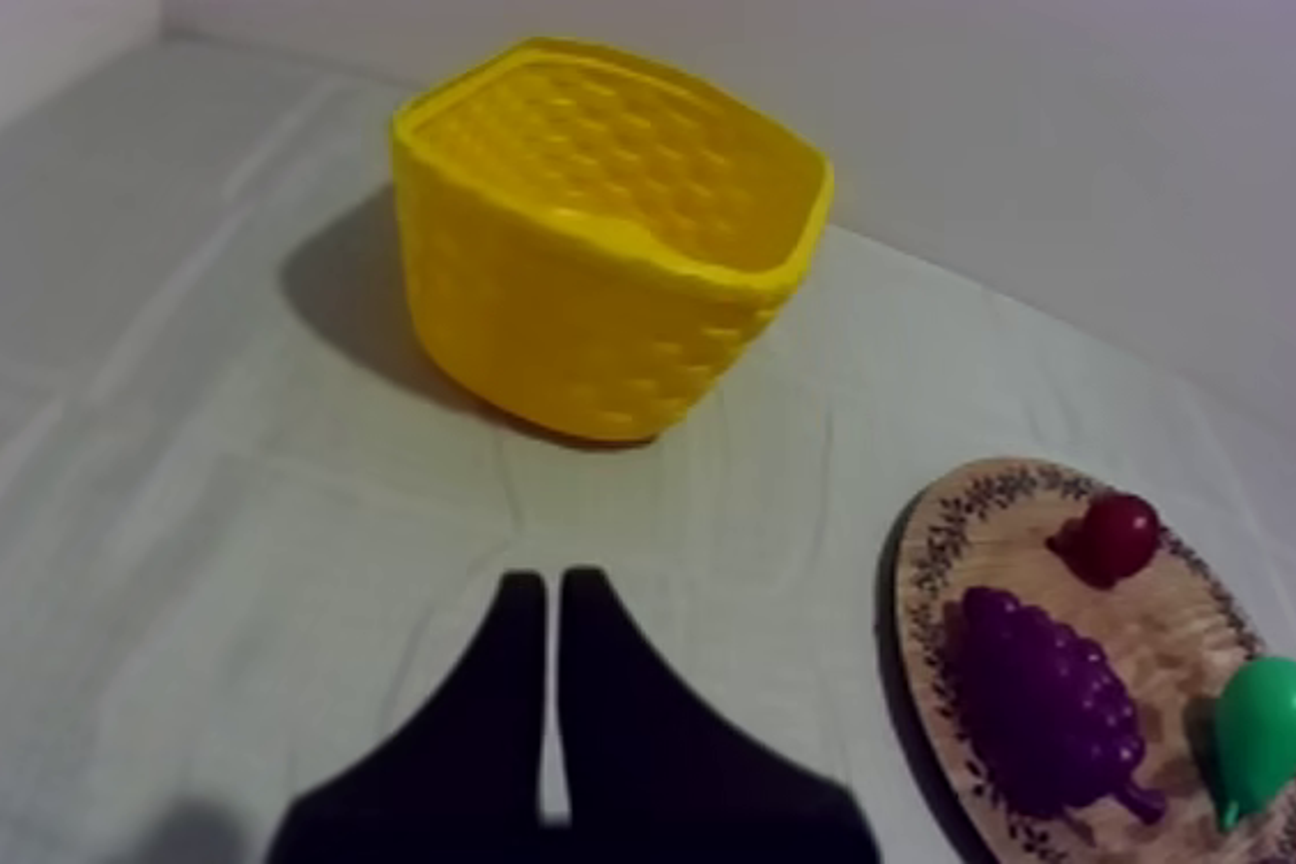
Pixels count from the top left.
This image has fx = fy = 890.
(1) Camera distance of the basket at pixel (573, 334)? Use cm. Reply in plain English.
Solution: The z-distance from the camera to the basket at pixel (573, 334) is 36.1 cm.
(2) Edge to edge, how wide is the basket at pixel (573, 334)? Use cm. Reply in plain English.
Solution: From the image, the width of the basket at pixel (573, 334) is estimated at 18.2 cm.
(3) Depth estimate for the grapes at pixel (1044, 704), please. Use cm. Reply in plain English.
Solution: Seen from the camera, the grapes at pixel (1044, 704) lies at a depth of 30.9 cm.
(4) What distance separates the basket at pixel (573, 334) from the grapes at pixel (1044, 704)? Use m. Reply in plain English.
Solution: The vector from the basket at pixel (573, 334) to the grapes at pixel (1044, 704) has a length of 0.250 m.
